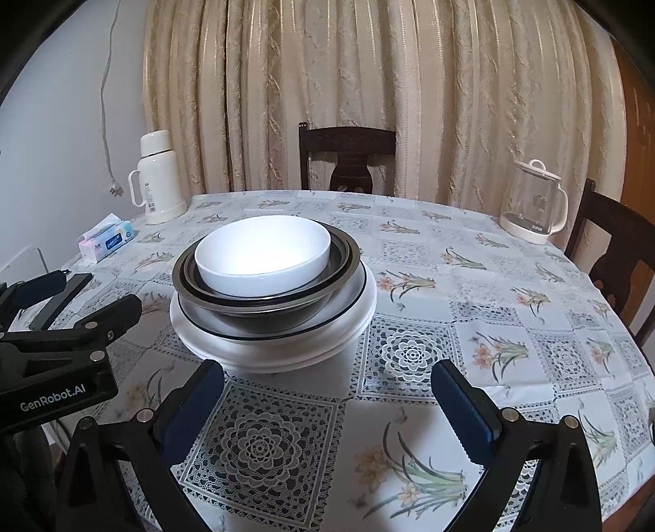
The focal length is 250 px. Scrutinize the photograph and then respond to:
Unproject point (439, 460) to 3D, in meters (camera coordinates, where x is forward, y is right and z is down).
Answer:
(0.131, 0.075, 0.118)

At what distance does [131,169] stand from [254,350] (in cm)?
131.1

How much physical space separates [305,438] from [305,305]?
0.305ft

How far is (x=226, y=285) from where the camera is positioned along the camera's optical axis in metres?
0.161

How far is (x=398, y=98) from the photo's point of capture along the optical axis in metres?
0.606

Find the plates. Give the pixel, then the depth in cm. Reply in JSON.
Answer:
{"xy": [278, 348], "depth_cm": 16.3}

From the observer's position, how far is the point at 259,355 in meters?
0.162

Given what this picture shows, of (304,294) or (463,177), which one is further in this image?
(463,177)

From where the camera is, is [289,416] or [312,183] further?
[312,183]

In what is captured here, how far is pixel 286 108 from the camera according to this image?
77.3 cm

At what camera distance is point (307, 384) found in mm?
189

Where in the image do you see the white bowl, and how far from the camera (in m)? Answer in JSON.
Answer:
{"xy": [262, 254], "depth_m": 0.239}

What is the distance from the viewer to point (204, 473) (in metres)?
0.119

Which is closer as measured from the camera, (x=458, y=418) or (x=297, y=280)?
(x=458, y=418)

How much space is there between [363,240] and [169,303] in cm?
31.0

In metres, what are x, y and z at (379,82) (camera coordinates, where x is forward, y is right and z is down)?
(0.670, 0.182, -0.742)

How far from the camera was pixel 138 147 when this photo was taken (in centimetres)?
83.2

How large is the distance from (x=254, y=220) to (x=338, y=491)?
24.2 cm

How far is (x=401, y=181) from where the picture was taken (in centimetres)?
74.8
